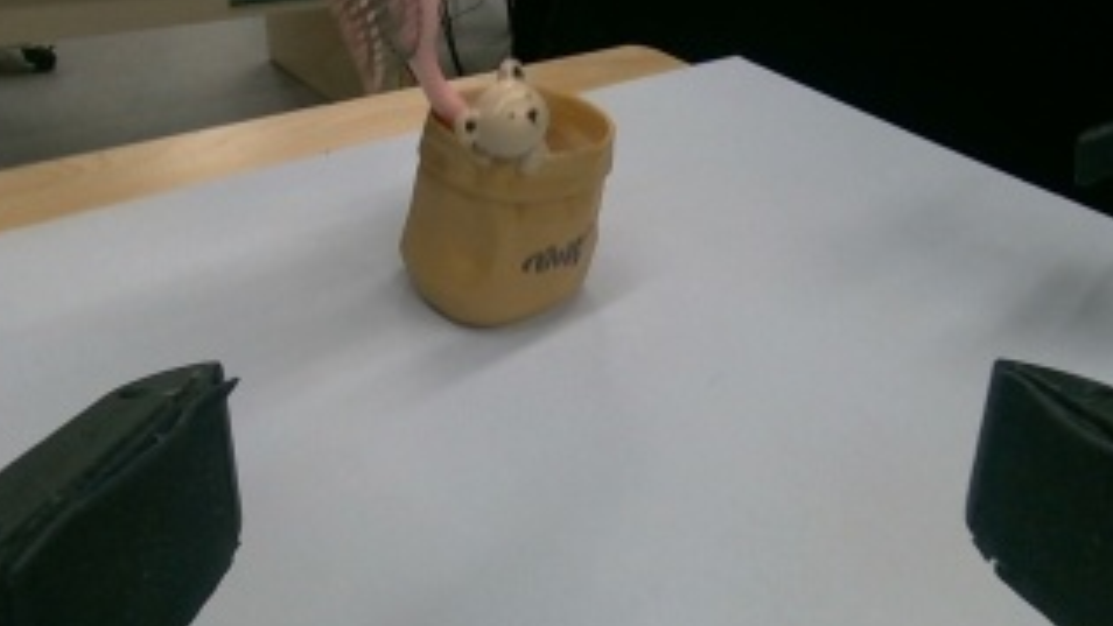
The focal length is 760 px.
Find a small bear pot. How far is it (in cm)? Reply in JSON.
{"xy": [498, 246], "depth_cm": 29.4}
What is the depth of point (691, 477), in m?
0.272
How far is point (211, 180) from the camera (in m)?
0.385
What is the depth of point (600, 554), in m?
0.241
